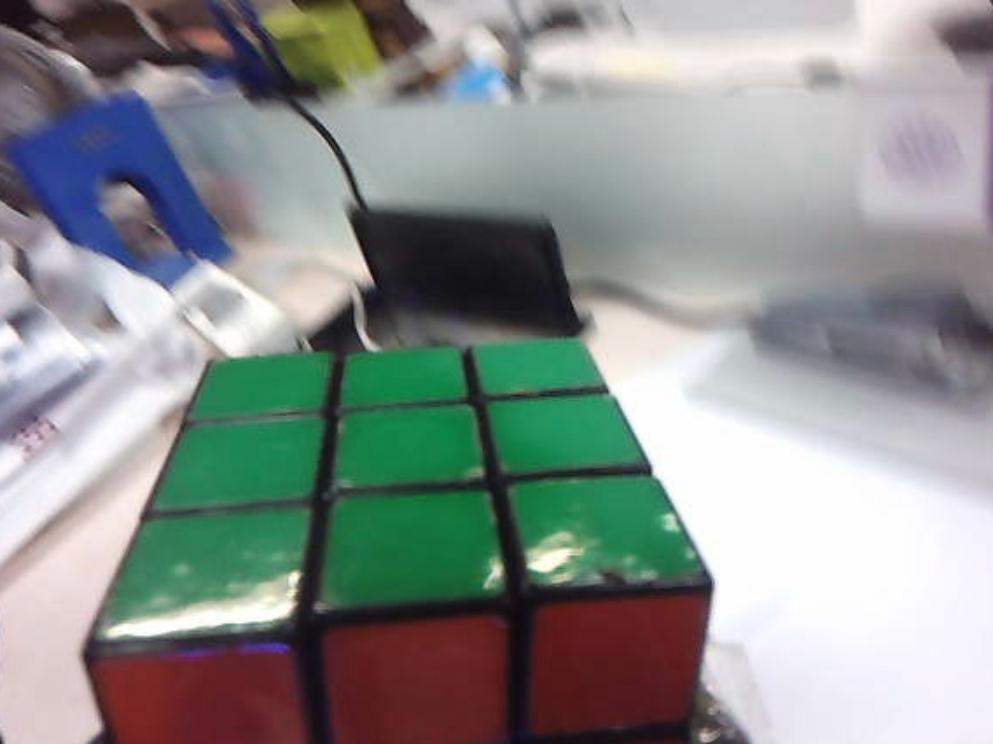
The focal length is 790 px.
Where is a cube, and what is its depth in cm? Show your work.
Location: (619, 582)
Edge pixels: (605, 476), (624, 727)
Size in pixels = sqrt((624 - 605)^2 + (727 - 476)^2) = 252 px
True size: about 2.6 cm
Depth = focal length * true size / size in pixels = 790 * 2.6 / 252 = 8.2 cm
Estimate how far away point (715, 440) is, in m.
0.458
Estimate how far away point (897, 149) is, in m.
0.401
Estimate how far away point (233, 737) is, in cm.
7.5
